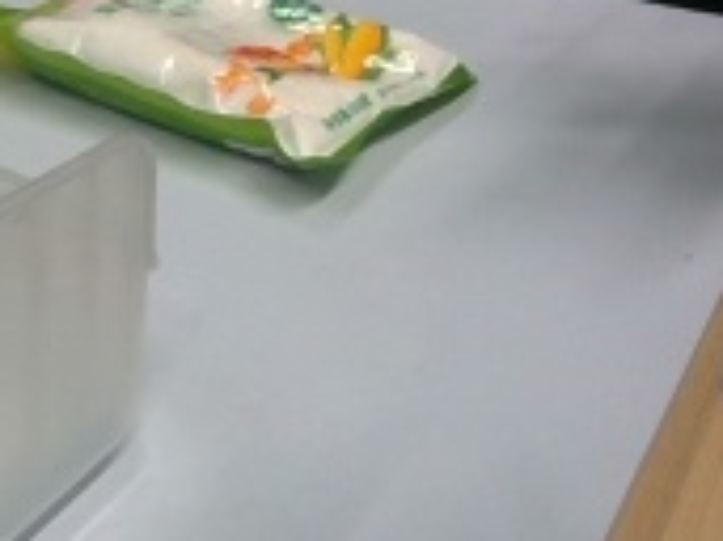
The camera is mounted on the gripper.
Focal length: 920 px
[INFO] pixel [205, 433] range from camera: 23.4 centimetres
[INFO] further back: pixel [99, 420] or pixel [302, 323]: pixel [302, 323]
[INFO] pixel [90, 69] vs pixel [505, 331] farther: pixel [90, 69]
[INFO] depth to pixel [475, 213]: 34.0 centimetres
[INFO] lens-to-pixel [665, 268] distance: 32.1 centimetres
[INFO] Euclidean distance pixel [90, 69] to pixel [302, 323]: 16.3 centimetres
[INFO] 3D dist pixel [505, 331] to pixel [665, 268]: 7.0 centimetres
